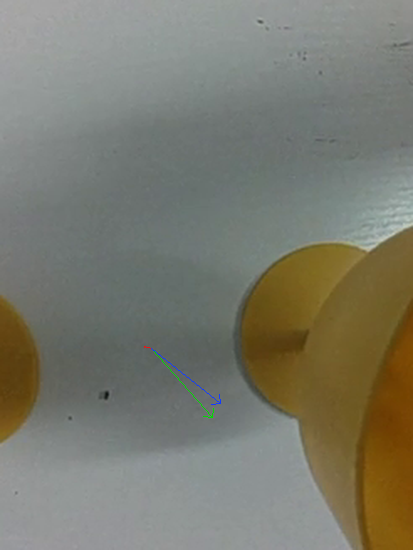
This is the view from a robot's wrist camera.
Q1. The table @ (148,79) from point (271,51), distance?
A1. Around 0.054 metres

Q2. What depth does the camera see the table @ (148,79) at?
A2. Around 0.230 metres

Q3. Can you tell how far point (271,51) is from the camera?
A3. Around 0.232 metres

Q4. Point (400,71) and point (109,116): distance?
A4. Around 0.129 metres

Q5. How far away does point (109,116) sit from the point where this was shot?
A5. Around 0.229 metres

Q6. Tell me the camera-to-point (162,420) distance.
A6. Around 0.230 metres

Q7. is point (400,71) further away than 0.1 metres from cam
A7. Yes

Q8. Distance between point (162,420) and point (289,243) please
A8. Around 0.089 metres

